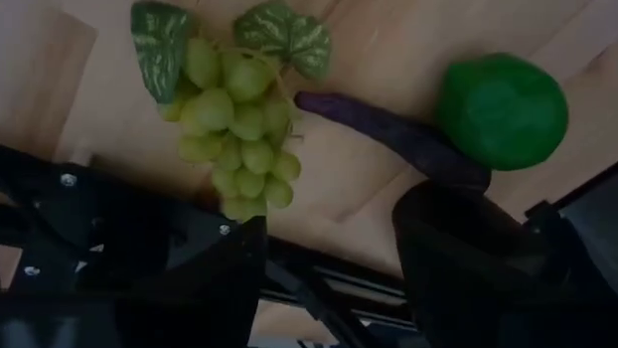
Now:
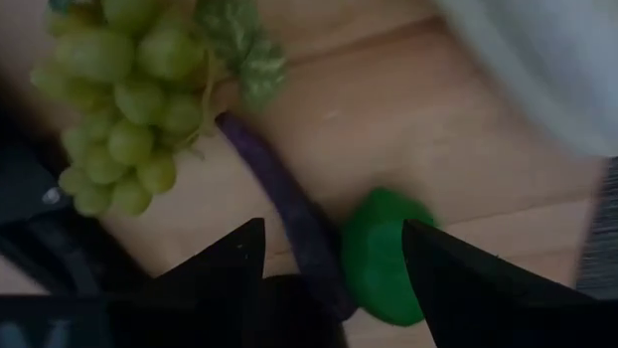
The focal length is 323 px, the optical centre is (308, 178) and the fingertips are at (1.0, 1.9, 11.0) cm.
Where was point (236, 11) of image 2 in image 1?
[266, 14]
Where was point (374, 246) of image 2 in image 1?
[476, 114]
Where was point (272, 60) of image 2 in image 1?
[312, 30]
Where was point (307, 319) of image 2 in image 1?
[455, 206]
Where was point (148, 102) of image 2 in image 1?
[255, 120]
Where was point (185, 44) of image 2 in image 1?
[256, 63]
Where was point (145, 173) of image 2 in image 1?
[278, 170]
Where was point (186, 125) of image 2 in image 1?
[284, 119]
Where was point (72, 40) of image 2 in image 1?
[189, 114]
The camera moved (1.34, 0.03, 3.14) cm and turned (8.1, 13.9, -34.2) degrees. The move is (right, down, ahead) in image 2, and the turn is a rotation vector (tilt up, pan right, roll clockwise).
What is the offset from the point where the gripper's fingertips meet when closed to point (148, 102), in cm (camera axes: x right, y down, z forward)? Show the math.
In image 1: (255, 120)
Lens distortion: small
Corrected for the turn = (255, 120) rotated by (-8.1, -13.9, 34.2) degrees = (208, 118)
Disparity in x = 208 - 148 = 60 px
Pixels from centre = 208 - 308 = -100 px
Depth = (focal length * move right - pixels from centre * move ahead) / disparity = (323 * 1.34 - (-100) * 3.14) / 60 = (432.82 - (-314)) / 60 = 746.82 / 60 = 12.4 cm
Right of the camera = (x - centre x) * depth / focal length = (148 - 308) * 12.4 / 323 = -6.1 cm
Down from the camera = (y - centre y) * depth / focal length = (102 - 178) * 12.4 / 323 = -2.9 cm
Offset = (right, down, depth) - fingertips = (-6.1, -2.9, 12.4) - (1.0, 1.9, 11.0) = (-7.1, -4.8, 1.4) cm
Between the fingers? no
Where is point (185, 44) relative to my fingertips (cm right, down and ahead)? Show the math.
In image 1: (256, 63)
Lens distortion: small
Corrected for the turn = (256, 63) rotated by (-8.1, -13.9, 34.2) degrees = (243, 74)
Disparity in x = 243 - 185 = 58 px
Pixels from centre = 243 - 308 = -65 px
Depth = (focal length * move right - pixels from centre * move ahead) / disparity = (323 * 1.34 - (-65) * 3.14) / 58 = (432.82 - (-204.1)) / 58 = 636.92 / 58 = 11.0 cm
Right of the camera = (x - centre x) * depth / focal length = (185 - 308) * 11.0 / 323 = -4.2 cm
Down from the camera = (y - centre y) * depth / focal length = (44 - 178) * 11.0 / 323 = -4.6 cm
Offset = (right, down, depth) - fingertips = (-4.2, -4.6, 11.0) - (1.0, 1.9, 11.0) = (-5.2, -6.5, 0.0) cm
Between the fingers? no
